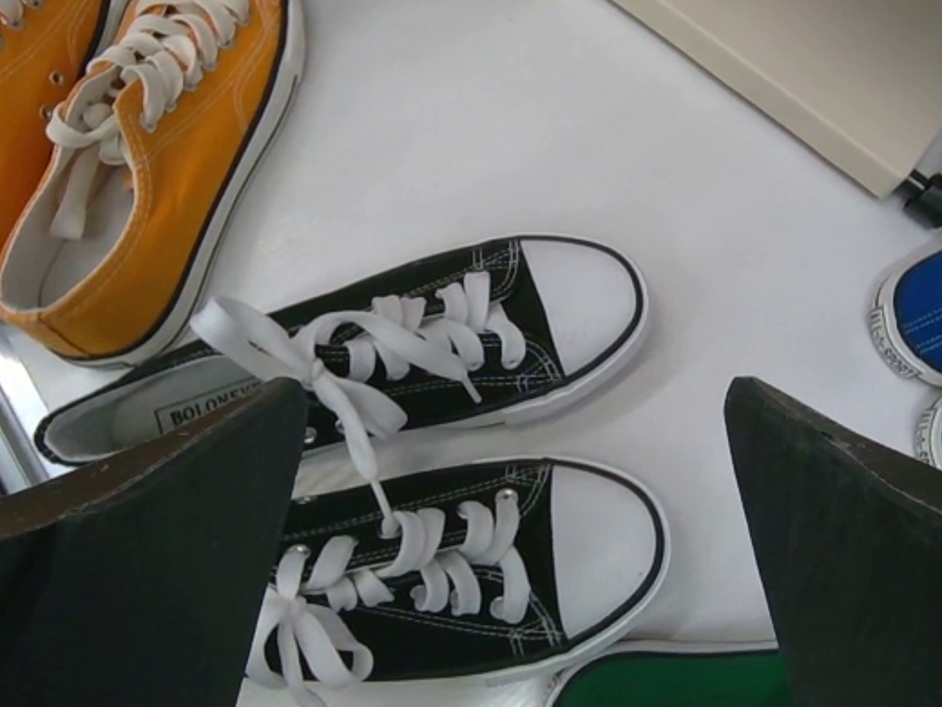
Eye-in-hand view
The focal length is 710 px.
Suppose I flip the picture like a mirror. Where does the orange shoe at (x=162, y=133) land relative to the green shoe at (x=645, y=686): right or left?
Right
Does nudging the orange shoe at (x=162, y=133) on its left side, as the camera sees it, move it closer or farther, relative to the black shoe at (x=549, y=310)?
Closer
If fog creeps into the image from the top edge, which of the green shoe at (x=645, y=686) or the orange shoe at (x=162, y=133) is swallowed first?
The orange shoe
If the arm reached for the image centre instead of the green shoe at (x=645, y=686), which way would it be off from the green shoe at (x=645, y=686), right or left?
Left
